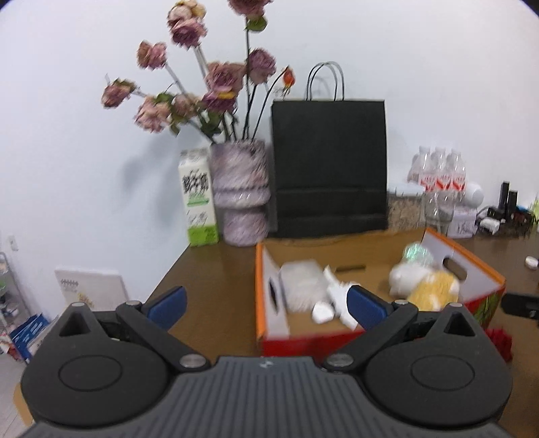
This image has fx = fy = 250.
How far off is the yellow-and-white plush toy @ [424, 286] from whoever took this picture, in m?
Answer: 0.27 metres.
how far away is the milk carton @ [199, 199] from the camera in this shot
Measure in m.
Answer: 0.58 metres.
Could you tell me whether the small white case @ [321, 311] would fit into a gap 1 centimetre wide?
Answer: No.
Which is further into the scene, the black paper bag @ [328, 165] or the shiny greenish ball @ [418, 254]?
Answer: The black paper bag.
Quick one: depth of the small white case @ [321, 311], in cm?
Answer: 32 centimetres.
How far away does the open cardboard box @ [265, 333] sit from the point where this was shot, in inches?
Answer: 9 inches.
